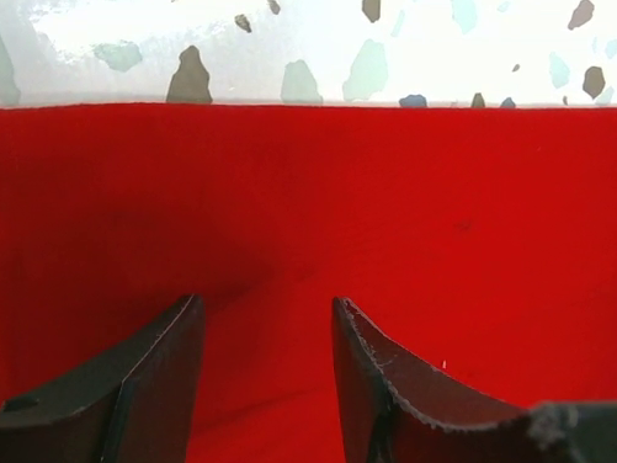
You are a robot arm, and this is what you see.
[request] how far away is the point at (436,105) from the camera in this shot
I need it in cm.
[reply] I'd estimate 19.4 cm.
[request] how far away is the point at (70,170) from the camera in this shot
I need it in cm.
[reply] I'd estimate 12.3 cm.
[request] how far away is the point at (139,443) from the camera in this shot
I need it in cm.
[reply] I'd estimate 8.0 cm.
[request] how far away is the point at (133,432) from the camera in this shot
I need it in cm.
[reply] I'd estimate 7.7 cm.
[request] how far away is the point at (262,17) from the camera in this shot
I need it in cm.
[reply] I'd estimate 14.5 cm.
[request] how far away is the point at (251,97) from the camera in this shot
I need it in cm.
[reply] I'd estimate 15.0 cm.
